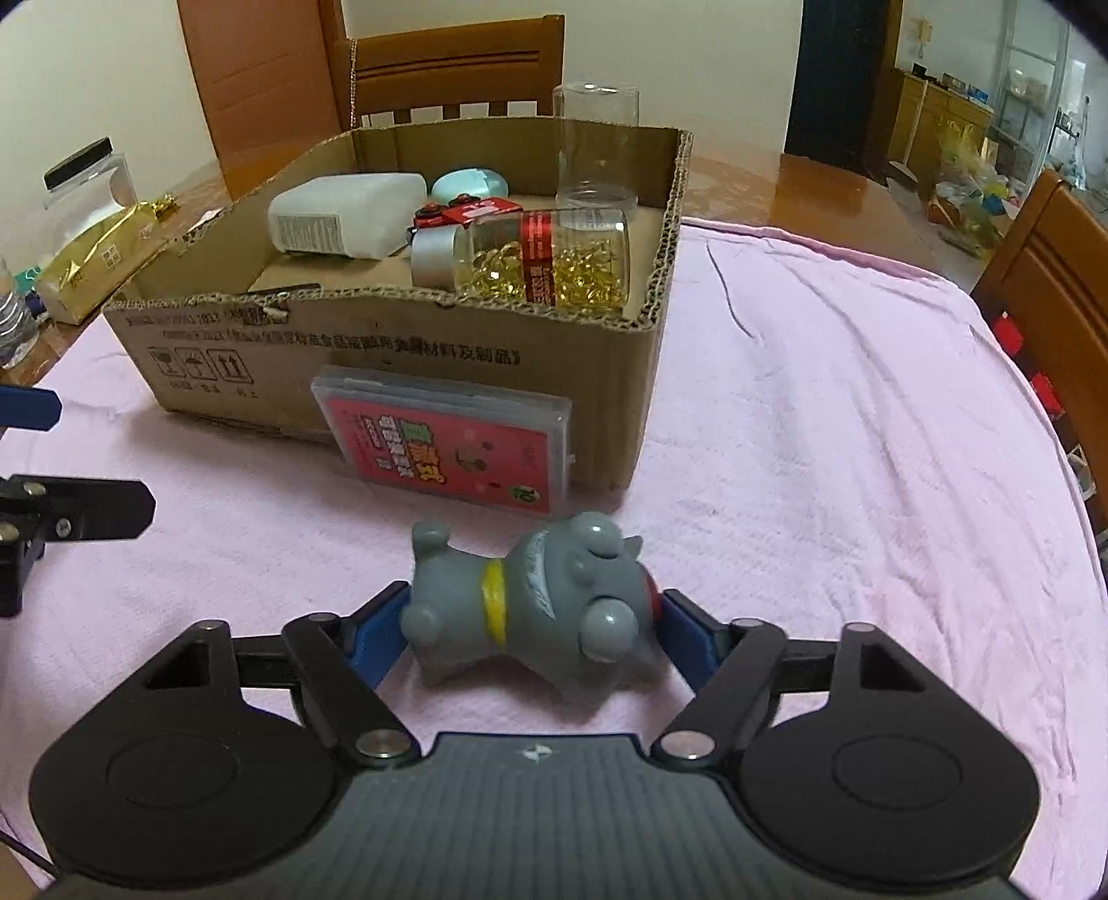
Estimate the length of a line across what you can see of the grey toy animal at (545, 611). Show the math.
True size: about 6.3 cm
Edge pixels: (400, 620), (659, 604)
Size in the image = sqrt((659 - 400)^2 + (620 - 604)^2) = 259 px
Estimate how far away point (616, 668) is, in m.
0.119
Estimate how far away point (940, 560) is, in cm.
15.8
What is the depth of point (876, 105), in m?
2.220
